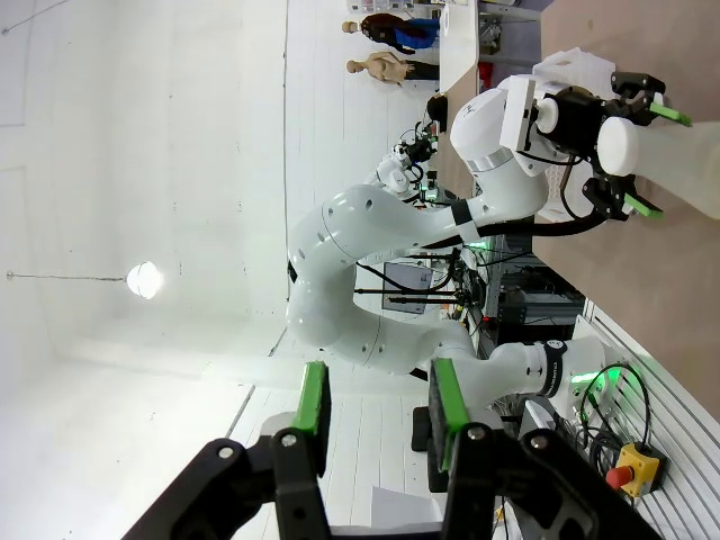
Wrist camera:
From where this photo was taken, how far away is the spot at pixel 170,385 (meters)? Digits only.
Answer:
3.307
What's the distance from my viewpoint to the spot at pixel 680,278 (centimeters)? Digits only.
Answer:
39.3
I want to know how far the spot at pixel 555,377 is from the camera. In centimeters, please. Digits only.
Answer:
77.3
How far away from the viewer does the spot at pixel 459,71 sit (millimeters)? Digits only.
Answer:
1832
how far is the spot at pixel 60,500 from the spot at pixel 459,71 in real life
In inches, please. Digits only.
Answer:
140.1
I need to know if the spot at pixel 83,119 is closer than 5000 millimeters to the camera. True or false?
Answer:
True
